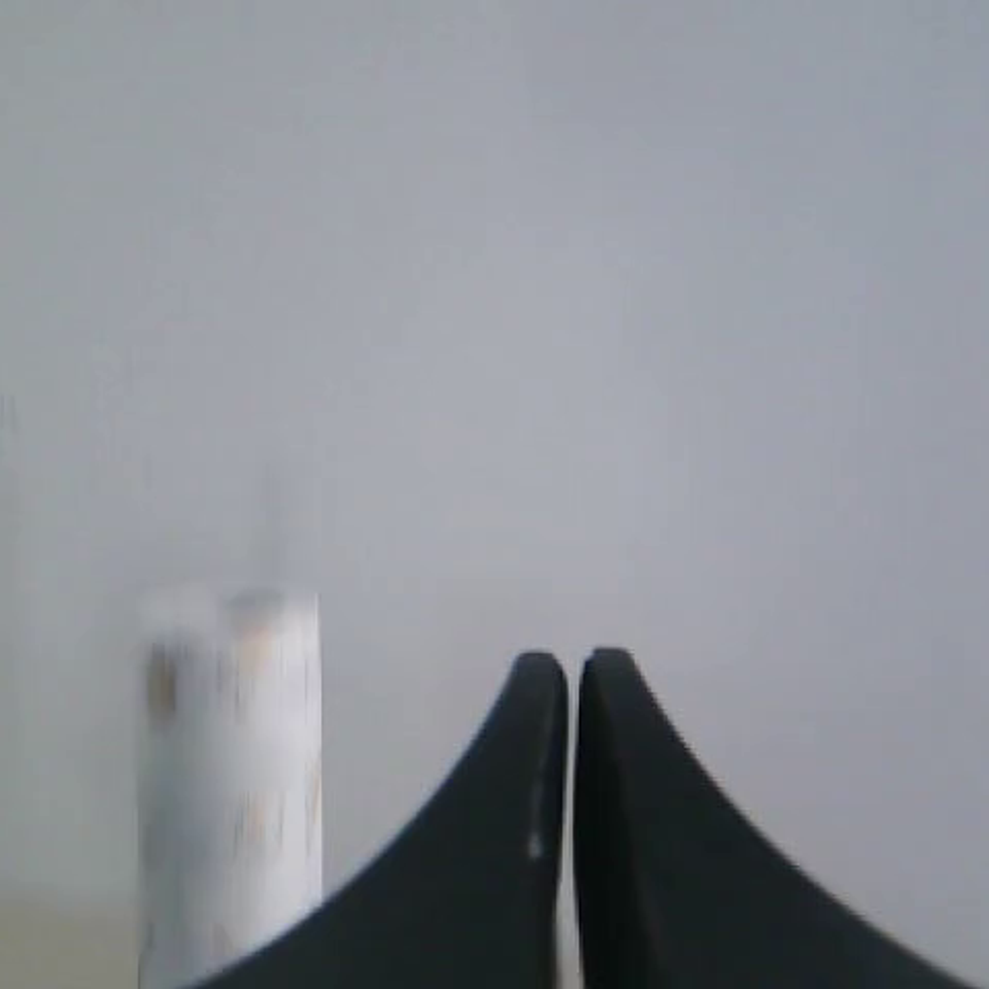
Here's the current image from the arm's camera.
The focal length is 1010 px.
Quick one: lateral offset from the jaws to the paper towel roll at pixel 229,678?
That's 14.7 cm to the left.
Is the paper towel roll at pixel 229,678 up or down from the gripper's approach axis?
Shift down.
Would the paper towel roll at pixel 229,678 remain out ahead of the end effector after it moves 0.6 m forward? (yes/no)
No
